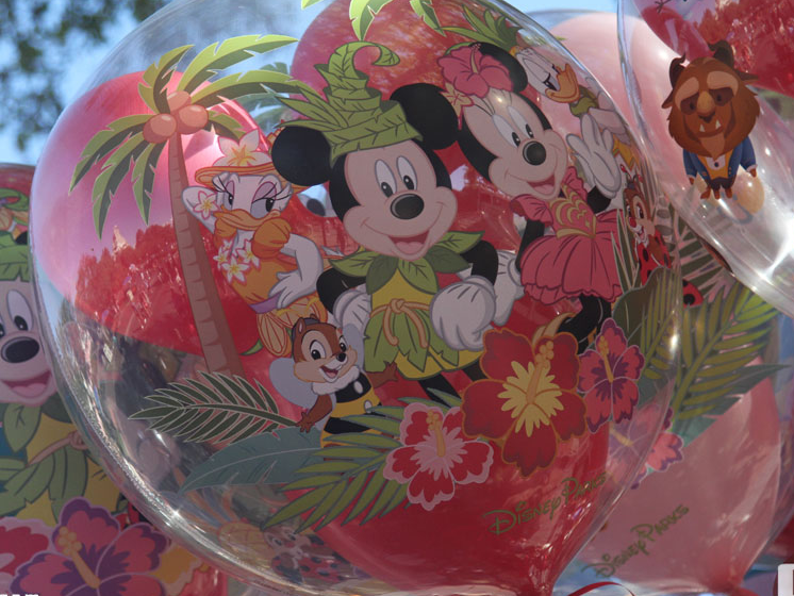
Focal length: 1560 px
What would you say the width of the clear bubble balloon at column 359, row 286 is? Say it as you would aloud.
Forty-five centimetres.
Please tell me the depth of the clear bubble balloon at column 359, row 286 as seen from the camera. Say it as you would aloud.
Ninety-eight centimetres.
